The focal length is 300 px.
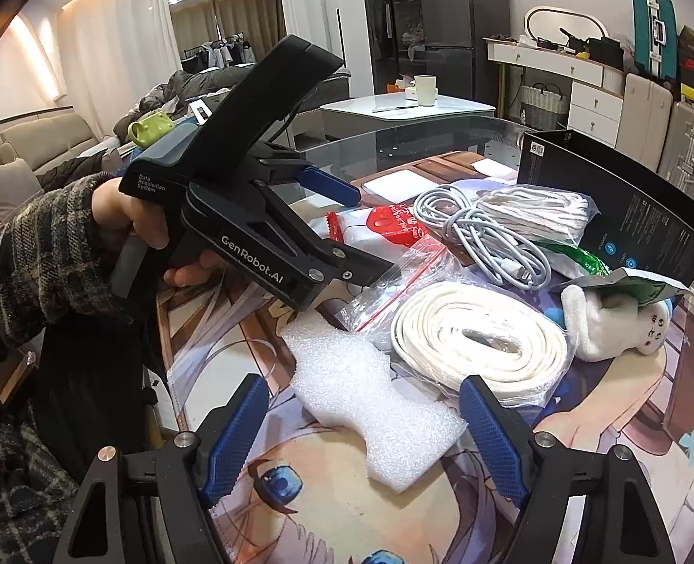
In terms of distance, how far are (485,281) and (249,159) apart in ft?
0.547

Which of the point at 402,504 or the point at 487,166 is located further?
the point at 487,166

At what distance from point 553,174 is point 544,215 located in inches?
2.42

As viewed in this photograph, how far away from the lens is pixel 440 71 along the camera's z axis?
1.878 m

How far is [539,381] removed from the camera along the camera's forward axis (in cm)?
10.2

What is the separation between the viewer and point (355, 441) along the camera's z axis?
116 mm

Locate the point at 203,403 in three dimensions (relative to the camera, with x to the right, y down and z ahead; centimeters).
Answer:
(-7.7, 6.2, 13.5)

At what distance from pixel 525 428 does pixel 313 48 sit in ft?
0.519

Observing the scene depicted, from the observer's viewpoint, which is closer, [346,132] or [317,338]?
[317,338]

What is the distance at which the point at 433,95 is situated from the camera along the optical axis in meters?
0.982

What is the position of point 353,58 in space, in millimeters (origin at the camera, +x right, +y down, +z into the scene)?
(31, -2492, 2644)

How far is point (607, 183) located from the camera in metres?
0.142

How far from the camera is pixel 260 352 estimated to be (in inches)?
6.18

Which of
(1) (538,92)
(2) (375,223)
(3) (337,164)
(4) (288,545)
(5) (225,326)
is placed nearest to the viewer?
(4) (288,545)

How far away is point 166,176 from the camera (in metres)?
0.121

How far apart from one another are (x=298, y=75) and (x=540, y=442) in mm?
155

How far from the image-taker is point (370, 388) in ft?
0.412

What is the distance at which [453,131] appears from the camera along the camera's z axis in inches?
20.51

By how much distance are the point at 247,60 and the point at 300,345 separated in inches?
200.98

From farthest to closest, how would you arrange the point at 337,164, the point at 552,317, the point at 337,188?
the point at 337,164 > the point at 337,188 > the point at 552,317

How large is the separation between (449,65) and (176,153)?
2456 mm

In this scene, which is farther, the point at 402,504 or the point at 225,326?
the point at 225,326

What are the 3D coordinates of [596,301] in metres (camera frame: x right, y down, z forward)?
(0.128, 0.008, 0.114)
